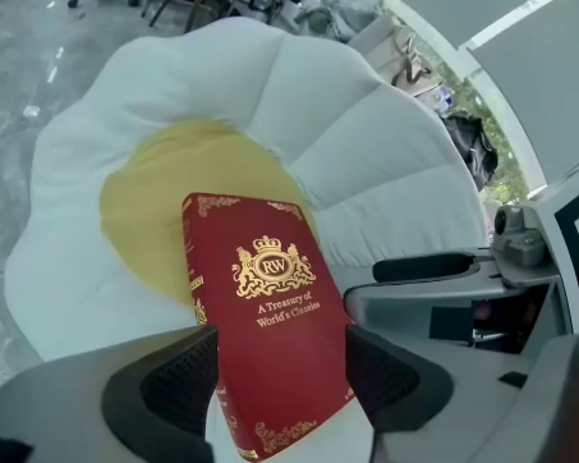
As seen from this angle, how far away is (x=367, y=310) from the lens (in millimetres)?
103

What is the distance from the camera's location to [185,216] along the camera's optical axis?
19.5 centimetres

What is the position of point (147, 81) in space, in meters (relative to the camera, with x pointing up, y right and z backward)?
(0.256, -0.237, -0.229)

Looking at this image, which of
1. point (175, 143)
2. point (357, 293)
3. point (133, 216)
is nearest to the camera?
point (357, 293)

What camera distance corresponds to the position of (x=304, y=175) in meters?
0.405

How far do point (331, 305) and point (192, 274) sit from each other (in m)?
0.163

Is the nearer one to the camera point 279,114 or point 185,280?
point 185,280

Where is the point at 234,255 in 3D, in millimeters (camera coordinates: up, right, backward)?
(-24, -57, -193)

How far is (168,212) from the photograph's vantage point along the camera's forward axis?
0.768 feet

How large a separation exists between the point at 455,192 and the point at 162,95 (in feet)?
1.834

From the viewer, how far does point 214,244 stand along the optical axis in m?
0.186

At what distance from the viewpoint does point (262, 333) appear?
0.165 metres

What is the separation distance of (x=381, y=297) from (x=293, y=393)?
0.131 m

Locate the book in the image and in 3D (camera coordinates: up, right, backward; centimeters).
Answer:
(272, 317), at (-8.5, -1.6, -17.9)

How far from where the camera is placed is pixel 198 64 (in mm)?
262

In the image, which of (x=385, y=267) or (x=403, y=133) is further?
(x=403, y=133)

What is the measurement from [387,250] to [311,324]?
21.1 cm

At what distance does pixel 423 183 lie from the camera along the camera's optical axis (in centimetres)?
32.9
